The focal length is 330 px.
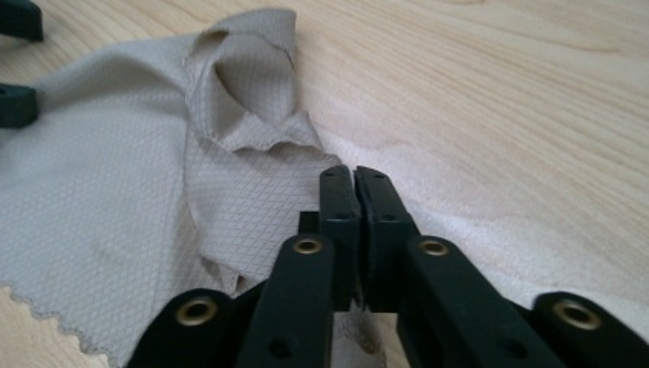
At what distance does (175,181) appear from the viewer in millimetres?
148

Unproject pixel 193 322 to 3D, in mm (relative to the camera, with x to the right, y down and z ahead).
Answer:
(-22, 23, 55)

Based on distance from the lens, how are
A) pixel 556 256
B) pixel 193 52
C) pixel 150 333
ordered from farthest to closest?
pixel 193 52 > pixel 556 256 > pixel 150 333

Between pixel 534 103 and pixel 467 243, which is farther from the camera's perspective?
pixel 534 103

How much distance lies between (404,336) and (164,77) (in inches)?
6.06

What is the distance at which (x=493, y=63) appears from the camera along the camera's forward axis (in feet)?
0.51

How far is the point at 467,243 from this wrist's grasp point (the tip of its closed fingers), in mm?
48

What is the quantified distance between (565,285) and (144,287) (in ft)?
0.51

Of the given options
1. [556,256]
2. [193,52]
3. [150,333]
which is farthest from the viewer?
[193,52]

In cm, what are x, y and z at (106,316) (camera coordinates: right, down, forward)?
(-8.4, 5.1, 12.7)

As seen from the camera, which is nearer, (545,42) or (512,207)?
(512,207)

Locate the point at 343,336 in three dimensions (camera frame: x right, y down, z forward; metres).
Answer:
(0.006, 0.043, 0.094)

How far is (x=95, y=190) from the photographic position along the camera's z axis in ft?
0.49

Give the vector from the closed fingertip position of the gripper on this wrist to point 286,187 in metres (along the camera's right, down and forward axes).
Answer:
(-0.022, -0.005, 0.007)

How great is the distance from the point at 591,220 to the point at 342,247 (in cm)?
10.3

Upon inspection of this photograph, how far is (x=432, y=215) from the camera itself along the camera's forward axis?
129 mm

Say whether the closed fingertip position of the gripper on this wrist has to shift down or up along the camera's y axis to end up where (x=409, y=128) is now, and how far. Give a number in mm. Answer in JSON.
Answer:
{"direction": "up", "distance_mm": 31}

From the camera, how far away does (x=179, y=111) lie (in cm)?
16.2

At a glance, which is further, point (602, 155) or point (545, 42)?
point (545, 42)

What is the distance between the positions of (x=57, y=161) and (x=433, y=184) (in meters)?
0.18

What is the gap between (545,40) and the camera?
0.16 m

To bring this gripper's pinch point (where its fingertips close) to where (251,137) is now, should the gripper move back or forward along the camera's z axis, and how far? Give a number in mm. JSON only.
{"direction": "forward", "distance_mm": 19}

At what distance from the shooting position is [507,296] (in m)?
0.11

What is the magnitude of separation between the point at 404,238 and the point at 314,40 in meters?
0.13

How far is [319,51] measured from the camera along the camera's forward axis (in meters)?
0.17

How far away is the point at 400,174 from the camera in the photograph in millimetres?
138

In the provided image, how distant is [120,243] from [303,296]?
0.12 meters
